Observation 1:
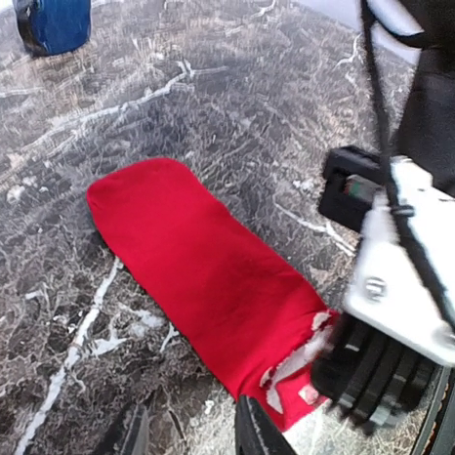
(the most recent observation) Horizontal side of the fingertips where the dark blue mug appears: left
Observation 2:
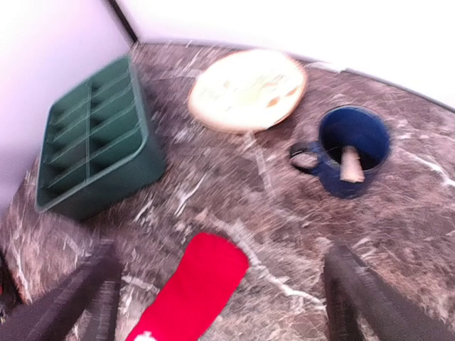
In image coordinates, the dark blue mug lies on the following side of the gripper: right.
